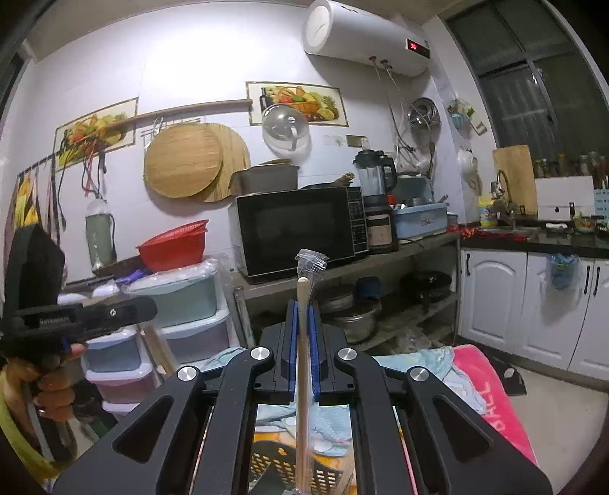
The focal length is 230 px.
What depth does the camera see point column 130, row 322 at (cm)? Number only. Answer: 14.8
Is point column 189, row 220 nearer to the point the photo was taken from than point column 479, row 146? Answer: yep
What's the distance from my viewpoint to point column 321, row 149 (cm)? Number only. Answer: 119.7
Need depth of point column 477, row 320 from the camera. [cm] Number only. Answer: 105.2
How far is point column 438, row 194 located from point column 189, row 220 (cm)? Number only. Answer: 159.9
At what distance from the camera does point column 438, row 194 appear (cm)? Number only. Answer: 145.9
